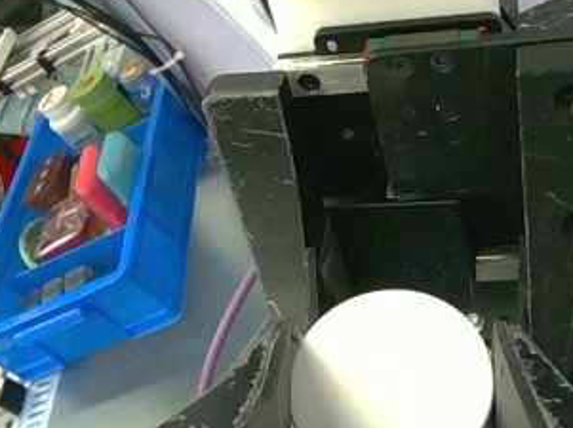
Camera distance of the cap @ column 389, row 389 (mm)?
133 millimetres from the camera.
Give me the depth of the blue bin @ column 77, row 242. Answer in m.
It's roughly 0.742 metres from the lens.
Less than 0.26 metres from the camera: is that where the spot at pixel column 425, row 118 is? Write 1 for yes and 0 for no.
1
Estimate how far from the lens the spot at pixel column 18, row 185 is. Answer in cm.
Maybe 82.6 centimetres.
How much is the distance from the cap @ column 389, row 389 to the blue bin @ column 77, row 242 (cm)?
Estimated: 64.4 centimetres.
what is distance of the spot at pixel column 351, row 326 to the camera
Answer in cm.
Close to 14.2 centimetres.
